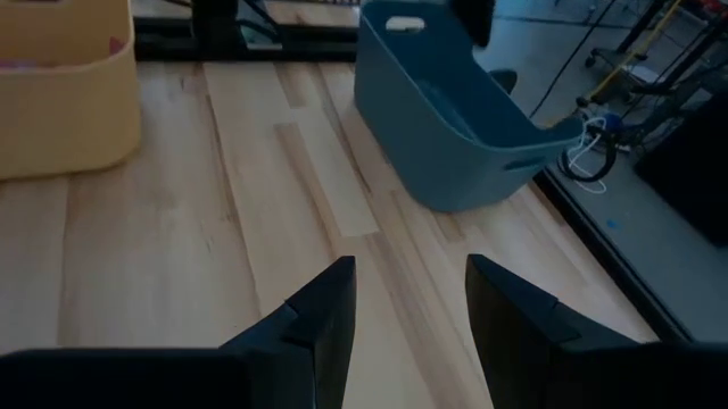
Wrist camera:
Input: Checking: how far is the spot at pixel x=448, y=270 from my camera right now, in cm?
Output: Roughly 37.9 centimetres.
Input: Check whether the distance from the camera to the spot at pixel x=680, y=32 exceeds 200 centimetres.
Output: Yes
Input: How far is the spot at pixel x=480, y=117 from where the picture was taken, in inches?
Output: About 20.5 inches.
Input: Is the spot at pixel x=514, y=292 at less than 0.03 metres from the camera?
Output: No
